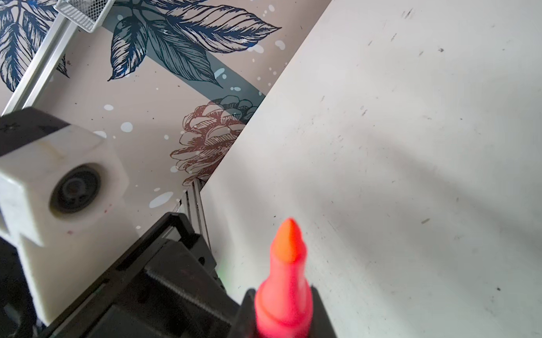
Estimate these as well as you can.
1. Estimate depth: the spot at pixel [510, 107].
22.1 centimetres from the camera.
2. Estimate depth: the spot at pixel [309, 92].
46.7 centimetres from the camera.
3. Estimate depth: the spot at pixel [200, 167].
69.8 centimetres from the camera.
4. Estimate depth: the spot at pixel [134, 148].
62.0 centimetres from the camera.
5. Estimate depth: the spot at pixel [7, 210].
9.1 centimetres from the camera.
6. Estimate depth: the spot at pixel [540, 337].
16.6 centimetres from the camera.
